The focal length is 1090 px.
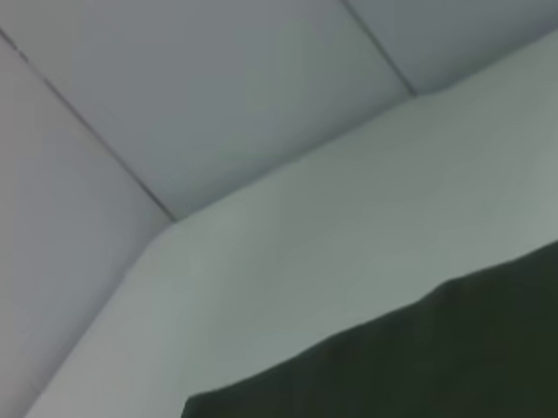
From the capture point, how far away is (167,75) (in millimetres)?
1140

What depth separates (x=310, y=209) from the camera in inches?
38.86

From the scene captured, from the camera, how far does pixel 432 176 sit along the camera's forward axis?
0.851 metres

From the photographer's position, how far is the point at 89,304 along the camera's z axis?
1.182 meters

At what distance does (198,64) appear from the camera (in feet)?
3.652

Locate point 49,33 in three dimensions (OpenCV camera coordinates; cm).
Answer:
(-23.4, -18.0, 117.2)

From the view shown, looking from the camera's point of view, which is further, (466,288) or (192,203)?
(192,203)

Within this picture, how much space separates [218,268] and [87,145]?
284 millimetres

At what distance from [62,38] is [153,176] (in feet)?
0.589

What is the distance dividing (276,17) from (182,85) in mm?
153

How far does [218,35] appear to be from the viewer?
1.077 m

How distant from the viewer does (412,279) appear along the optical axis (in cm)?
73.4

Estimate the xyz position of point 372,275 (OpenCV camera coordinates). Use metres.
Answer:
(0.067, 0.048, 0.781)

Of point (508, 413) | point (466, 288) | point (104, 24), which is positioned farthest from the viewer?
point (104, 24)

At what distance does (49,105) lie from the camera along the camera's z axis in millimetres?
1221

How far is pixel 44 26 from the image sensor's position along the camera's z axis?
3.838 ft

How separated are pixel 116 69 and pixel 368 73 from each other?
28.5 cm

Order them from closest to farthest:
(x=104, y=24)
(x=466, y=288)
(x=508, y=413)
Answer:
(x=508, y=413) < (x=466, y=288) < (x=104, y=24)

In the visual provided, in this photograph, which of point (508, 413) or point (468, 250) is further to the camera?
point (468, 250)

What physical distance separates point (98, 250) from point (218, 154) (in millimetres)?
169

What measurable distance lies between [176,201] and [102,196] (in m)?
0.081

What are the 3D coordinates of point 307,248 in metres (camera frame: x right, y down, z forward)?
(0.023, 0.033, 0.913)

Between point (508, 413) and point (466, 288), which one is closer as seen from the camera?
point (508, 413)
